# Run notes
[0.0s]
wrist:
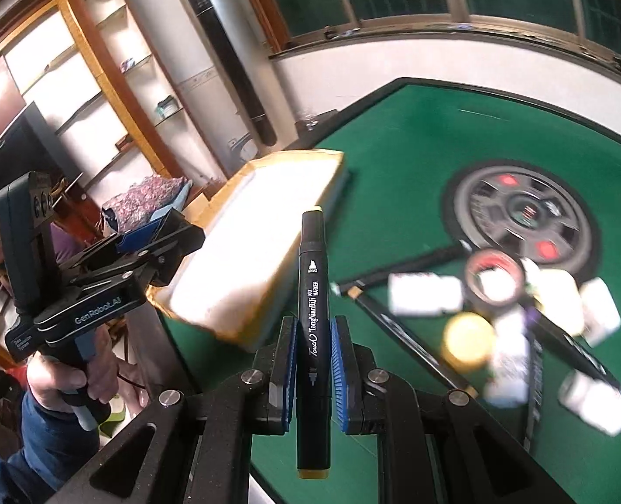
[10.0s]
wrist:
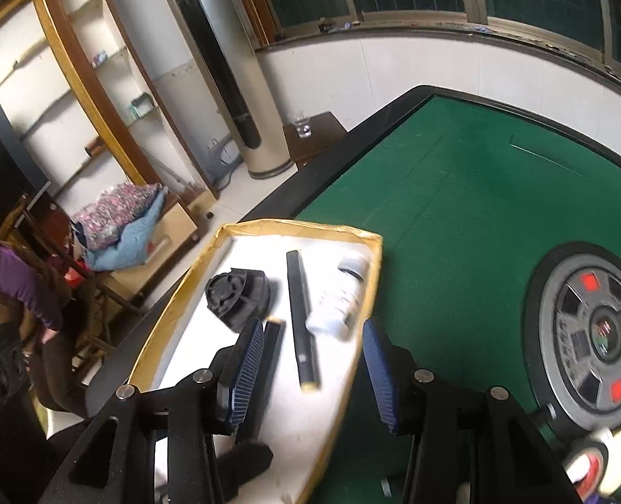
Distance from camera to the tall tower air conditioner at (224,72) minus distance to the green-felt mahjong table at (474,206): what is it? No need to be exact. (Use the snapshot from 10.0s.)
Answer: 98 centimeters
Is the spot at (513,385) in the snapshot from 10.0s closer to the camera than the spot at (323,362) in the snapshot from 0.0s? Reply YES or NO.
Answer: NO
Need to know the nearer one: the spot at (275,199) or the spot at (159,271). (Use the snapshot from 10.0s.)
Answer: the spot at (275,199)
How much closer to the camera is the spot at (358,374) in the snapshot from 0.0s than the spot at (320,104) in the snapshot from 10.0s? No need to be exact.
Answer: 139 centimeters
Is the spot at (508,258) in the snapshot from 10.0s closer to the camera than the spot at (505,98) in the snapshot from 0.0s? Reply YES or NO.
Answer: YES
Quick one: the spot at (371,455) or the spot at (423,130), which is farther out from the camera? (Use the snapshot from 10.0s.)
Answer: the spot at (423,130)
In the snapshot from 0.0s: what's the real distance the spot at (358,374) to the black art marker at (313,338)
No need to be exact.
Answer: 3 centimeters
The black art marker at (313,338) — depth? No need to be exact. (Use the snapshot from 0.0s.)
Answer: 11 centimeters
